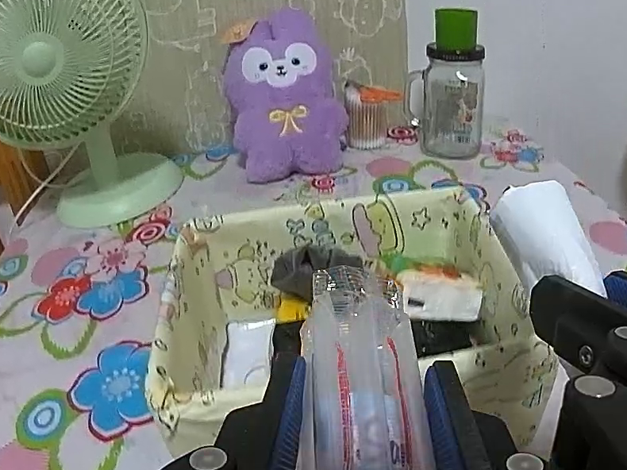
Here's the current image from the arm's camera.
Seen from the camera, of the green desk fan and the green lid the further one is the green lid.
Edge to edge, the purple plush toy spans 13 centimeters.
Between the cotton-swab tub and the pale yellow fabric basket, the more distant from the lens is the cotton-swab tub.
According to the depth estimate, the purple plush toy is 54 centimeters from the camera.
